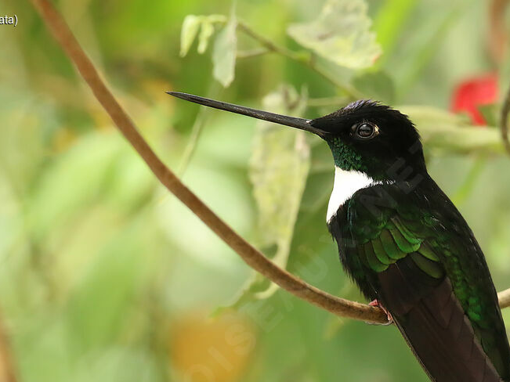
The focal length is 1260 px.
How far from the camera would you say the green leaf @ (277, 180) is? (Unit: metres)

0.272 metres

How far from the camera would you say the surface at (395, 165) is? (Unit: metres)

0.252 metres

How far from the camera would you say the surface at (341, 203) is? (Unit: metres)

0.255 metres

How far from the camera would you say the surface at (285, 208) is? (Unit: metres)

0.268 metres

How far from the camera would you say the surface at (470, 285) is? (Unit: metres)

0.232 metres

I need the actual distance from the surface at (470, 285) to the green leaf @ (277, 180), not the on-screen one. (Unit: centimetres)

5.8 centimetres

